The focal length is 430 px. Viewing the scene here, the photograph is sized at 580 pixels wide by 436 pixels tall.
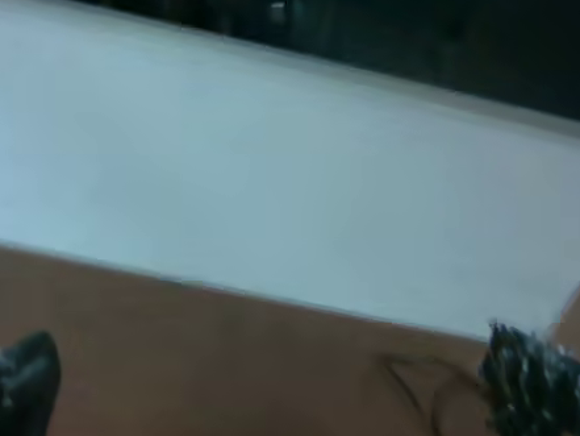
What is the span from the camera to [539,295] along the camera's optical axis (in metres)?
0.737

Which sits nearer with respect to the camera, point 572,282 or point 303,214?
point 303,214

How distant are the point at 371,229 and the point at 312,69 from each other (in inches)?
10.13

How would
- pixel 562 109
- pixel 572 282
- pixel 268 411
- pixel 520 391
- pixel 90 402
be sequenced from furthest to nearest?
pixel 572 282, pixel 562 109, pixel 268 411, pixel 90 402, pixel 520 391

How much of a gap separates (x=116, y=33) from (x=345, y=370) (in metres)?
0.553

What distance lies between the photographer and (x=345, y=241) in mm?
680

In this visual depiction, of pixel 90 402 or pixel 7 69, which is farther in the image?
pixel 7 69

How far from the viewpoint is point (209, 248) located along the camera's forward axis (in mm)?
677

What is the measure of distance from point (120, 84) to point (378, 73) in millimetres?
378

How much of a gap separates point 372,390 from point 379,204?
0.265m

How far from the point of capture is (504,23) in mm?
611

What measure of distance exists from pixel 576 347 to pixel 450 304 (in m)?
0.202

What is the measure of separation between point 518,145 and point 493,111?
6.2cm

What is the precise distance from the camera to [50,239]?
66.1cm

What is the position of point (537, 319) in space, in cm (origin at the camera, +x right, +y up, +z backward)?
(42.4, -17.5, -75.8)

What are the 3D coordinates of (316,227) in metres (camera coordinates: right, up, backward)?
(0.040, -0.015, -0.669)

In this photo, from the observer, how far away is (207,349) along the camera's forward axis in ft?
1.896

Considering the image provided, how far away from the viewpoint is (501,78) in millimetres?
640

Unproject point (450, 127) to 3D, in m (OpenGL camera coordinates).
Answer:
(0.223, 0.127, -0.612)

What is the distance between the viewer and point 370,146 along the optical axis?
0.619 m

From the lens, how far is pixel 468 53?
623mm

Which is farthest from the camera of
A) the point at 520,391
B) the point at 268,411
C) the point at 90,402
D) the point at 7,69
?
the point at 7,69

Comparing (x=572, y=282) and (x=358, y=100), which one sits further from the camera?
(x=572, y=282)
